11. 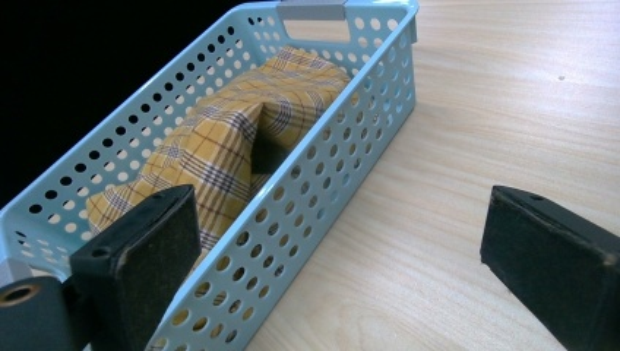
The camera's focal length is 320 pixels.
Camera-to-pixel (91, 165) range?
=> Roughly 27.5 centimetres.
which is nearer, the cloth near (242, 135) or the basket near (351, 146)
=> The cloth sits closer.
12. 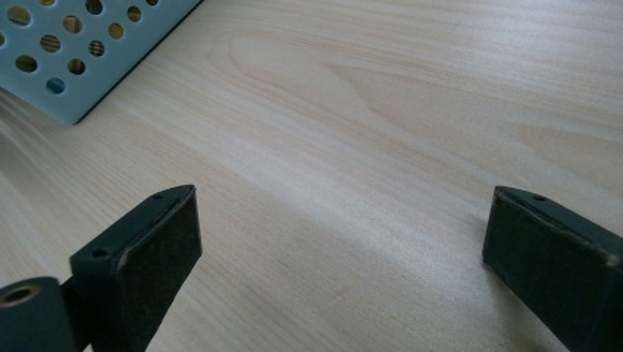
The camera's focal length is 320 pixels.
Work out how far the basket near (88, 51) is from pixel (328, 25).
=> About 13.3 centimetres.
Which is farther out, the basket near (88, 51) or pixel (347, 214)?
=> I think the basket near (88, 51).
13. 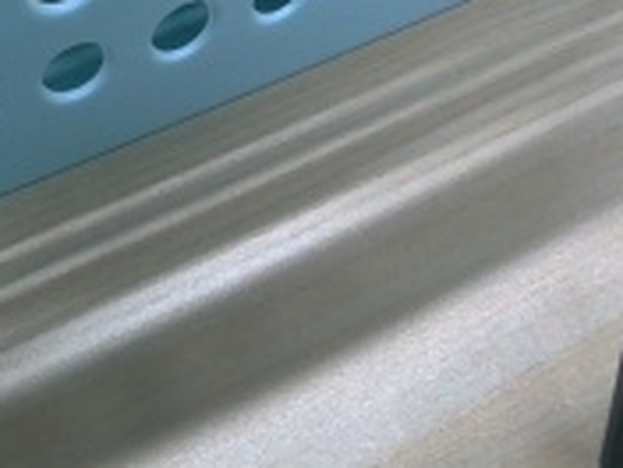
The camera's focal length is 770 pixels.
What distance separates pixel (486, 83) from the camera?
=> 19.1 centimetres.
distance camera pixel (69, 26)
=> Pixel (69, 26) sits about 12.5 centimetres away.
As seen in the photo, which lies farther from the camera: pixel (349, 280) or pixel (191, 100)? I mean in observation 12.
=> Pixel (191, 100) is deeper.
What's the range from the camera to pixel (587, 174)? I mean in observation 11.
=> That's 18.7 centimetres.
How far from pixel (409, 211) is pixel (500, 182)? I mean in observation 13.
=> approx 2.3 centimetres
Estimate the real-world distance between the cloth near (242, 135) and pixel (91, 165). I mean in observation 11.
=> About 19.1 centimetres, straight-line.
